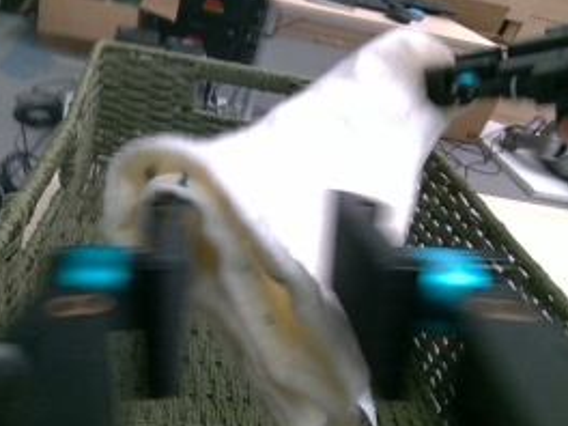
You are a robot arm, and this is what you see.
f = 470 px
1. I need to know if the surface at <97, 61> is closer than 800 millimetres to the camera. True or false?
true
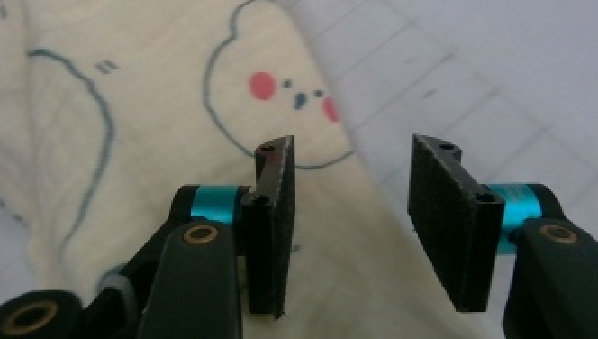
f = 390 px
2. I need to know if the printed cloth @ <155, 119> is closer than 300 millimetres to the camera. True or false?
true
